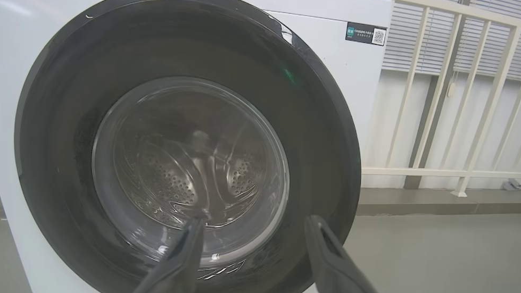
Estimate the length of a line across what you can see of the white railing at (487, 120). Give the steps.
Physical span ≈ 85.7 cm
Opposite edges: (477, 177), (507, 16)
Span in the image = √((507 − 477)² + (177 − 16)²) = 164 px
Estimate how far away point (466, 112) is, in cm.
142.0
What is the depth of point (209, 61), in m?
0.335
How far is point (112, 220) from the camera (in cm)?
43.4
